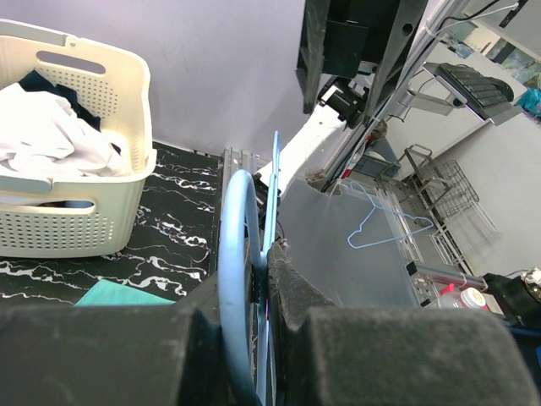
depth margin the surface at (478,52) over the surface at (55,31): 248.1 cm
the surface at (470,372)–the surface at (478,52) distance: 391.5 cm
nearest pick (the surface at (470,372), the surface at (461,255)): the surface at (470,372)
the surface at (483,220) rearward offset from the surface at (81,139): 184.0 cm
